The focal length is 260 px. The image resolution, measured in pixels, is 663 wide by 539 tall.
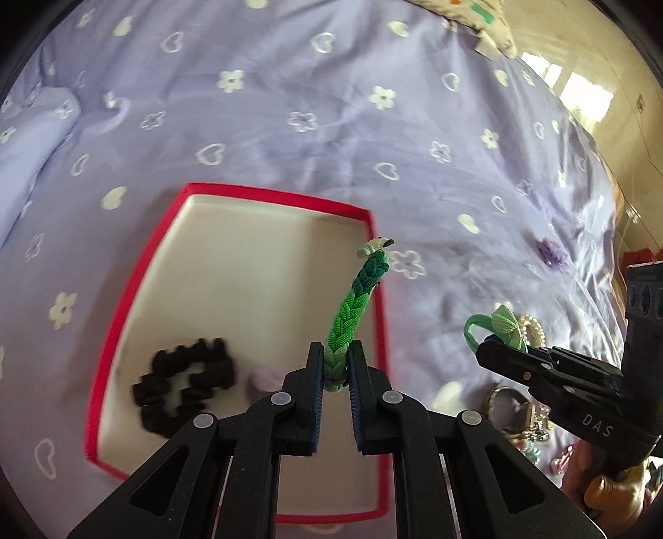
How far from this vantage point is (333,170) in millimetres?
315

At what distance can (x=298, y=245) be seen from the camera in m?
0.256

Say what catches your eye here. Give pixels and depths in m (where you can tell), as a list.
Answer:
- black scrunchie (182, 379): 0.151 m
- red-rimmed box (137, 282): 0.170 m
- purple flower clip (551, 251): 0.354 m
- green braided bracelet (352, 307)

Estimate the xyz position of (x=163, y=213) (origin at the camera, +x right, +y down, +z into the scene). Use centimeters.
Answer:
(-19.0, -7.9, 22.9)

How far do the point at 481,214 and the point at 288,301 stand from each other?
340 mm

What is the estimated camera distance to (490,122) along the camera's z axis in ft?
1.194

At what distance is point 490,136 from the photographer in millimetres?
382

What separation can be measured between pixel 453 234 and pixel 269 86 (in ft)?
1.146

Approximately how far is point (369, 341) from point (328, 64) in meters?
0.389

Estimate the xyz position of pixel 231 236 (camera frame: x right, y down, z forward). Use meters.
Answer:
(-0.106, -0.049, 0.242)

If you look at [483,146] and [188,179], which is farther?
[483,146]

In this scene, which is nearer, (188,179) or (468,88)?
(188,179)

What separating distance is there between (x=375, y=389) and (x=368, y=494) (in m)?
0.127

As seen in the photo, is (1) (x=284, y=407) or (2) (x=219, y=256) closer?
(1) (x=284, y=407)

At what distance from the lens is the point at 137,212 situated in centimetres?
21.9

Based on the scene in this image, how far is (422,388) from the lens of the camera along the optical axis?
19.3 cm

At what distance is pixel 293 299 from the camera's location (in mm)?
222

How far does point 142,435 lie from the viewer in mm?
121
